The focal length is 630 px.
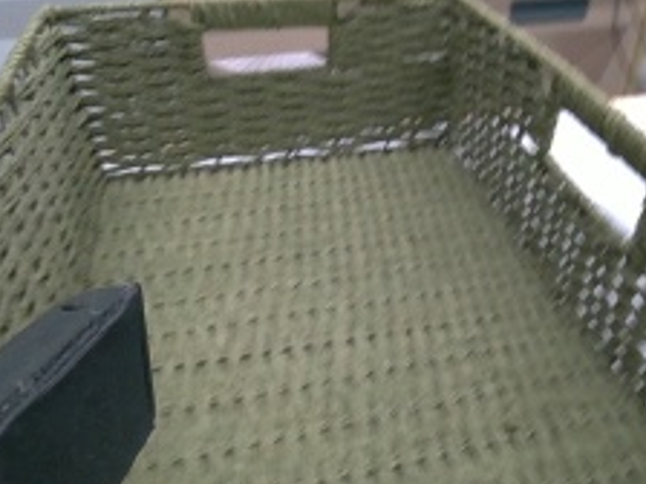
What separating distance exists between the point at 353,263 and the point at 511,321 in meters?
0.095

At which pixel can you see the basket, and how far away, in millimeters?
[359,358], 297 millimeters

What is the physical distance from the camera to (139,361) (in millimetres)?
94

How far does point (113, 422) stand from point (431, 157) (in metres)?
0.387

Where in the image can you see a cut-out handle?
(266, 44)

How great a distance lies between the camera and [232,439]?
26.4cm

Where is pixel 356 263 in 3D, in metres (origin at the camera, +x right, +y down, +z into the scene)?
(0.020, 0.013, 0.357)

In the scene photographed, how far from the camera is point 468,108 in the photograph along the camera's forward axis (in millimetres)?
408

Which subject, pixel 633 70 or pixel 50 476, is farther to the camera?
pixel 633 70

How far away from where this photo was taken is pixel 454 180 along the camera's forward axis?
42.2 cm

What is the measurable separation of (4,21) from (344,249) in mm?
1153

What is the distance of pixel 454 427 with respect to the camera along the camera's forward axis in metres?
0.262

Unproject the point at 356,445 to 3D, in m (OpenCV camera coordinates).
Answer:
(0.014, 0.085, 0.258)

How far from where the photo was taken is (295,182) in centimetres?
42.8

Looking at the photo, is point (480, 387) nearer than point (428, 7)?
Yes

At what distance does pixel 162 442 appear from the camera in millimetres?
264

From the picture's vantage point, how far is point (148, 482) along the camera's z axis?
0.815 feet

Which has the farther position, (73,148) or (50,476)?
(73,148)

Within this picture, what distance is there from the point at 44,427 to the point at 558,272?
0.290 metres
